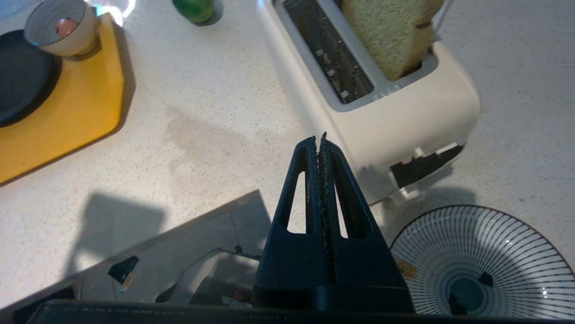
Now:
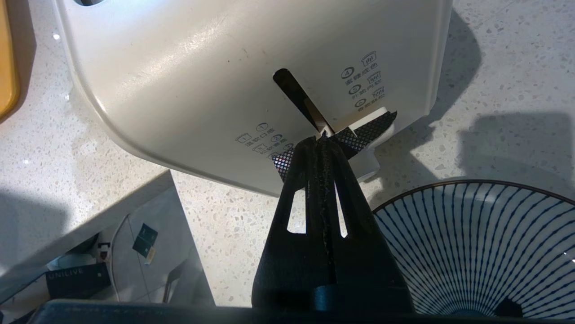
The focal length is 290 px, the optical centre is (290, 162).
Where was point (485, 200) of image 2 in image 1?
[471, 216]
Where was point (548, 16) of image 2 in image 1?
[497, 122]
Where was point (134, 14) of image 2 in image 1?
[366, 121]
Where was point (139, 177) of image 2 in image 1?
[232, 193]
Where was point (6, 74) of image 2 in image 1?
[115, 106]
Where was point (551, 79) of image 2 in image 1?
[500, 155]
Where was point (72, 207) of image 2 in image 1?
[168, 212]
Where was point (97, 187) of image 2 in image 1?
[193, 198]
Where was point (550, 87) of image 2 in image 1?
[500, 159]
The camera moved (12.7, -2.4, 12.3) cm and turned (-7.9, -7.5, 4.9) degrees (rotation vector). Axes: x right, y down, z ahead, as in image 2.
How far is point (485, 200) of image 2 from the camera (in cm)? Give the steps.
Same point in image 1: (471, 216)
Lens distortion: small
Without the rotation = (471, 216) rotated by (7.9, 7.5, -4.9) degrees = (529, 160)
Disparity in x = 529 − 485 = 44 px
Pixels from centre = 529 − 290 = 239 px
Depth = (focal length × move right − pixels from centre × move ahead) / disparity = (290 × 12.7 − 239 × 12.3) / 44 = (3683 − 2939.7) / 44 = 743.3 / 44 = 16.9 cm
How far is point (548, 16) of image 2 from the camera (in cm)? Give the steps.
Same point in image 1: (497, 122)
Lens distortion: small
Without the rotation = (497, 122) rotated by (7.9, 7.5, -4.9) degrees = (563, 51)
Disparity in y = 51 − 16 = 35 px
Pixels from centre = 51 − 162 = -111 px
Depth = (focal length × move down − pixels from centre × move ahead) / disparity = (290 × (-2.4) − (-111) × 12.3) / 35 = (-696 − (-1365.3)) / 35 = 669.3 / 35 = 19.1 cm
